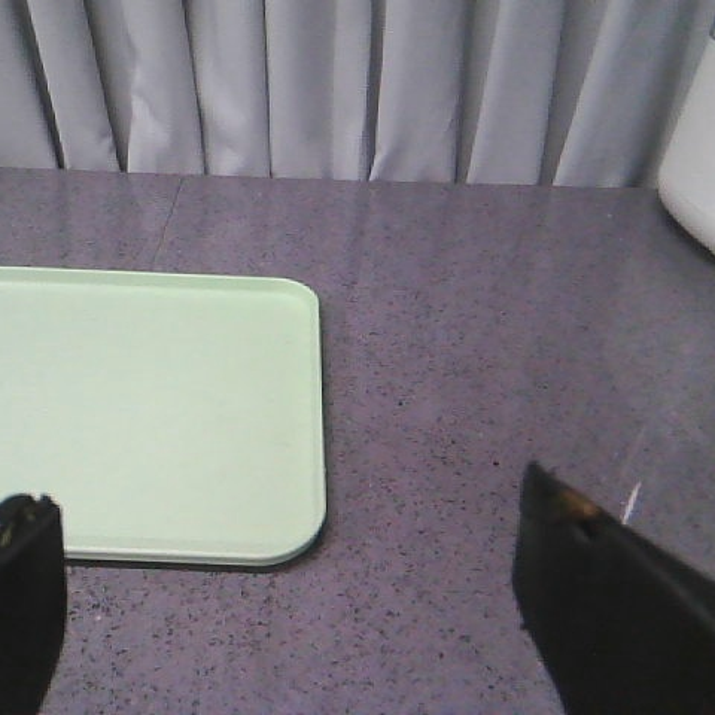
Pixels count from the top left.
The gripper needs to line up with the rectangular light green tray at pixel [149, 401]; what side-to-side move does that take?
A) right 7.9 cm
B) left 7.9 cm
B) left 7.9 cm
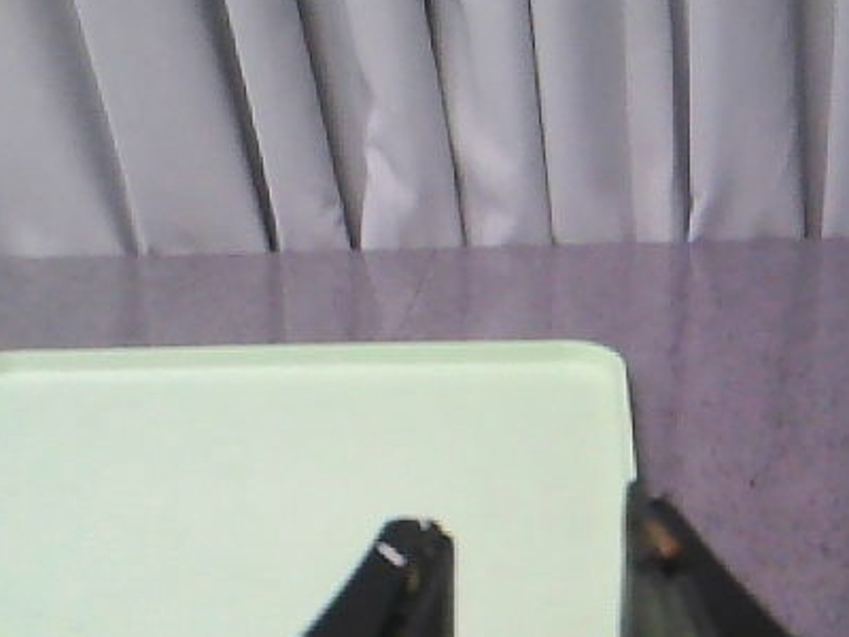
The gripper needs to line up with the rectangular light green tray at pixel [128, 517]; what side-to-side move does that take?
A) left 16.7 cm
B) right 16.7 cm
A) left 16.7 cm
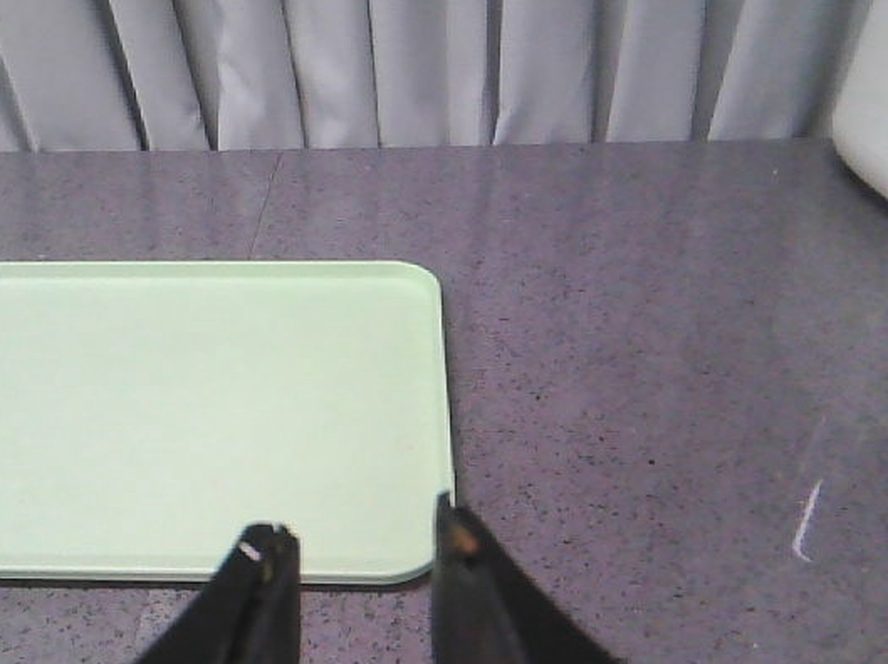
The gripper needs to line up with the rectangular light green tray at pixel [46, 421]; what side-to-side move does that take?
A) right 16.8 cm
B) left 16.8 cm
B) left 16.8 cm
